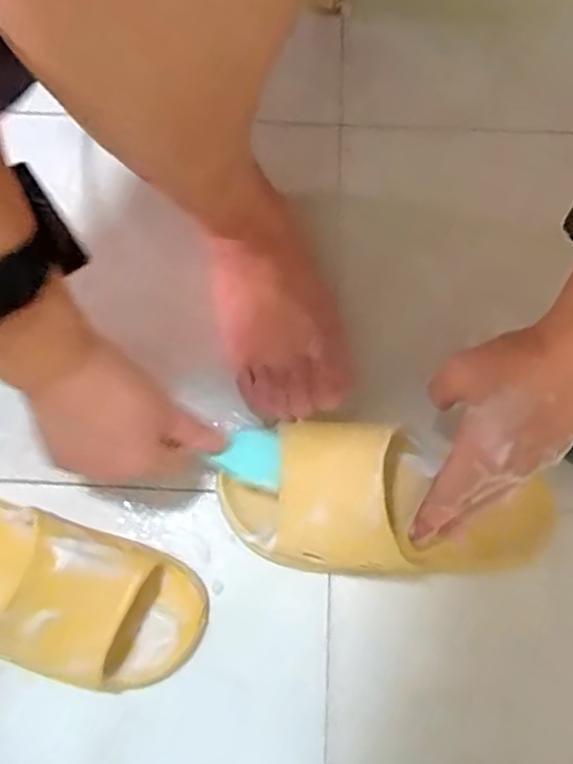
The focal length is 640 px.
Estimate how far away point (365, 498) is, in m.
0.40
